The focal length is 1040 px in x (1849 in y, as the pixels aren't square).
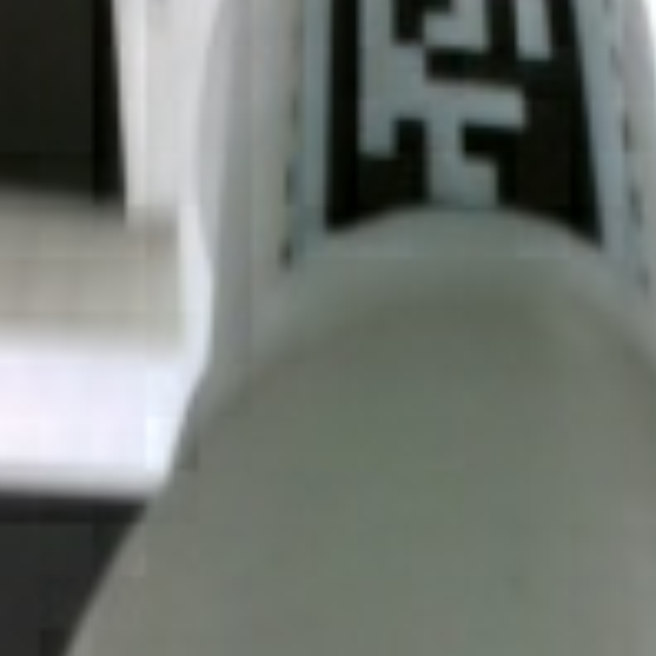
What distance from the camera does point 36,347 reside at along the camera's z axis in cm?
20.7

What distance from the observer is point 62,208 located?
0.23m

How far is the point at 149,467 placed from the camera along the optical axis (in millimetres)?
216

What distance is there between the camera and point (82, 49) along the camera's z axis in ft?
0.72

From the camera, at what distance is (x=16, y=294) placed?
21.3cm
